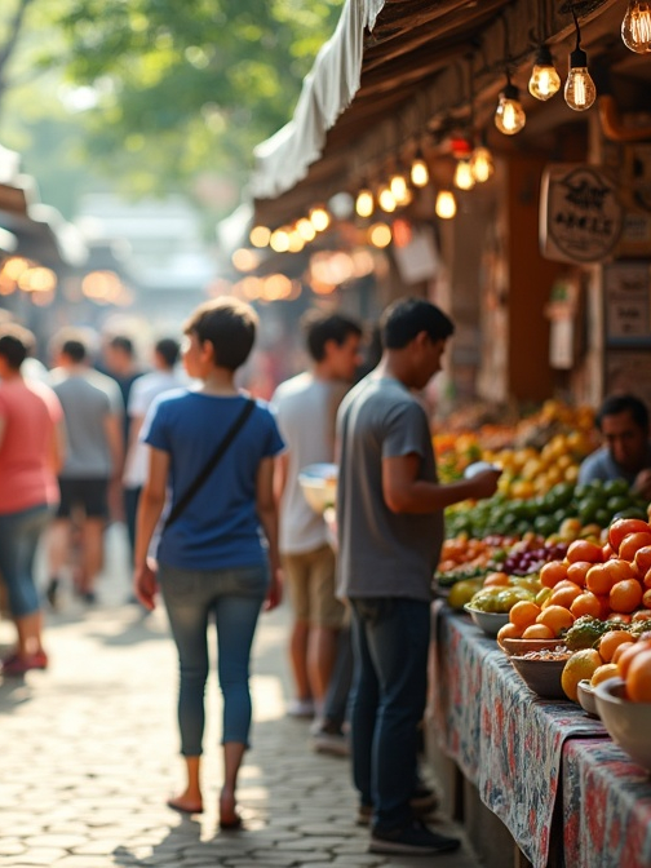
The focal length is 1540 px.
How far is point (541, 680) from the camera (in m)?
4.484
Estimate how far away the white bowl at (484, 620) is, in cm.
539.8
